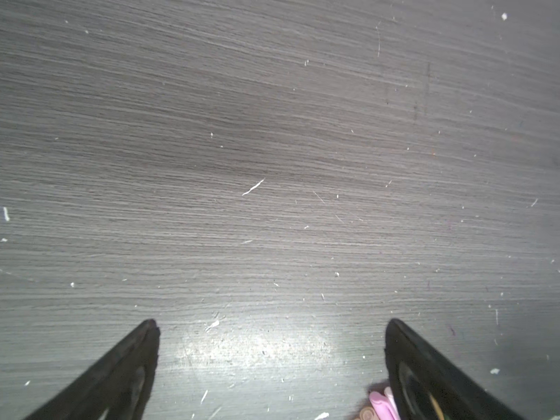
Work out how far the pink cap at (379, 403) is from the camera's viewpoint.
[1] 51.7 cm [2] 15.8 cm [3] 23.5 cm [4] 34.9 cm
3

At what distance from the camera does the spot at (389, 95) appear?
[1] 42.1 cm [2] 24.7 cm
2

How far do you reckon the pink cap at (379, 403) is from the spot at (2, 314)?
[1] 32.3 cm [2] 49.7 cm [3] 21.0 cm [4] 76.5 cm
1

